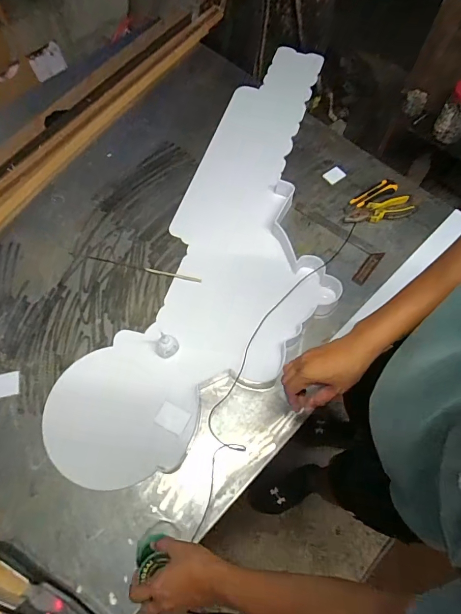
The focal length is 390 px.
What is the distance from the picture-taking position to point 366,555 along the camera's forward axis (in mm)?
1342

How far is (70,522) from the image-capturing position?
28.16 inches

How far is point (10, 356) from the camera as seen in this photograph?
85.7 centimetres

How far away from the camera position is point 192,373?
83.7 cm

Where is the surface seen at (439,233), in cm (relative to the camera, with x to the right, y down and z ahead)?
(53.2, -18.7, 100.3)

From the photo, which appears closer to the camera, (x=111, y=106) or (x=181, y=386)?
(x=181, y=386)

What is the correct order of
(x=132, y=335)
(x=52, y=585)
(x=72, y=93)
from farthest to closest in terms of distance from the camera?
(x=72, y=93), (x=132, y=335), (x=52, y=585)

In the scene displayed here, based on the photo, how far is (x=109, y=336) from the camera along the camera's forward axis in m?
0.886

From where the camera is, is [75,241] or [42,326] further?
[75,241]

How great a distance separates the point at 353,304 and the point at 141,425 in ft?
1.778

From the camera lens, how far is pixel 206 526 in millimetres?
722

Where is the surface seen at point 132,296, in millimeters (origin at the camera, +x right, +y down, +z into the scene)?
(-228, -26, 918)

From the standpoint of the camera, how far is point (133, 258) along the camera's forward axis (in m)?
0.967

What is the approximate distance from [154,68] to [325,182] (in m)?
0.714

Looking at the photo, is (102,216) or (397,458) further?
(102,216)

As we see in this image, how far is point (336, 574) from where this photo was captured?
1.331m

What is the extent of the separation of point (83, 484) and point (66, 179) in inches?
30.27

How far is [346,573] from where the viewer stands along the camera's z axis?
4.379ft

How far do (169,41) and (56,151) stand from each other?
0.572m

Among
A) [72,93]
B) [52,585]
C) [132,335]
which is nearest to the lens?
[52,585]

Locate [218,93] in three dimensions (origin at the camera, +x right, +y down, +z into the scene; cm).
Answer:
(-4.4, -78.7, 145.2)

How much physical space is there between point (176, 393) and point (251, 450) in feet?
0.621

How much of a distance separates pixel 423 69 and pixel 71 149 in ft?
4.122
